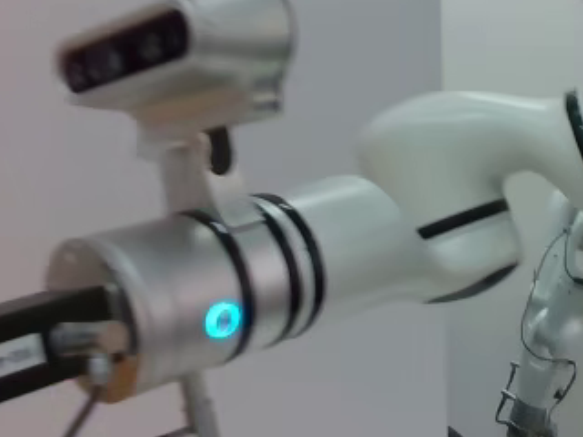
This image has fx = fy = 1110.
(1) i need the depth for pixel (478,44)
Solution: 97.4 inches
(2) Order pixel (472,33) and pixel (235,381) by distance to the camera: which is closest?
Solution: Pixel (235,381)
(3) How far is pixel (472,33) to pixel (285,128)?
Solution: 69.9 inches
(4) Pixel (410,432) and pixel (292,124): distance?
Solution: 9.3 inches
